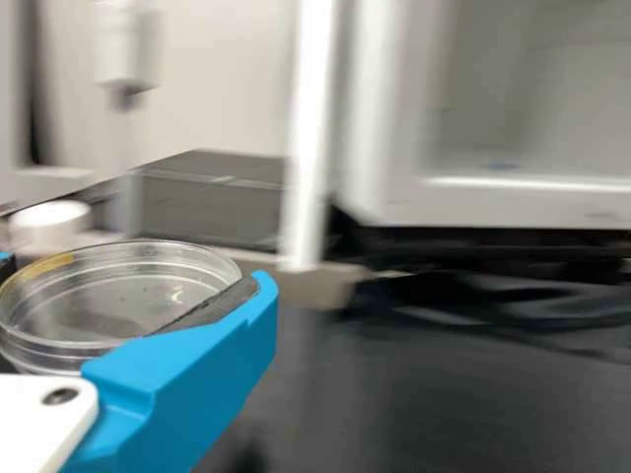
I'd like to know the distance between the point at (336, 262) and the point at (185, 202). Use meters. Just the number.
0.260
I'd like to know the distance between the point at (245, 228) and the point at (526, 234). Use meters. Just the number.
0.253
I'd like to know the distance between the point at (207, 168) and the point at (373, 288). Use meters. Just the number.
0.469
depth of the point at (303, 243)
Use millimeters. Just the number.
306
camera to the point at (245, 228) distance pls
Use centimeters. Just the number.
44.2
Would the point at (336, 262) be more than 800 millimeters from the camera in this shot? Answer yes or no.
no
